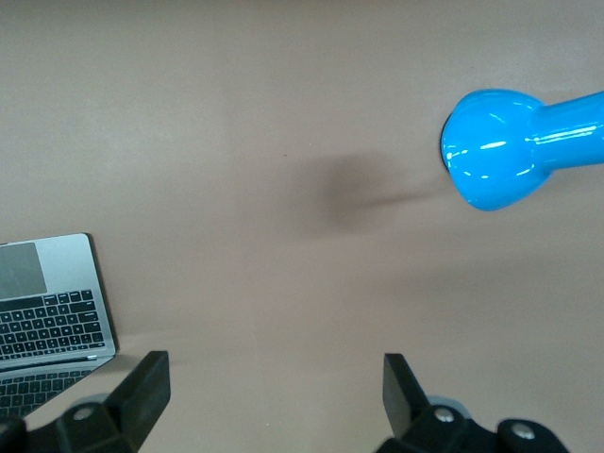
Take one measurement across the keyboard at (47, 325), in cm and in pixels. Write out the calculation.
Actual span ≈ 9.9 cm
Opposite edges: (43, 296), (52, 353)
Span in the image = √((52 − 43)² + (353 − 296)²) = 58 px
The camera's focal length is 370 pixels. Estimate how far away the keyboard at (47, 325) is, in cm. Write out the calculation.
Depth = focal length × actual span / span in the image = 370 × 9.9 / 58 = 63.2 cm
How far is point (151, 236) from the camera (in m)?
0.582
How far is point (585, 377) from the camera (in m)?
0.635
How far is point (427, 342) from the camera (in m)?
0.620
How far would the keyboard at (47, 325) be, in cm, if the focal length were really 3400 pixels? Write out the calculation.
Depth = focal length × actual span / span in the image = 3400 × 9.9 / 58 = 580.3 cm
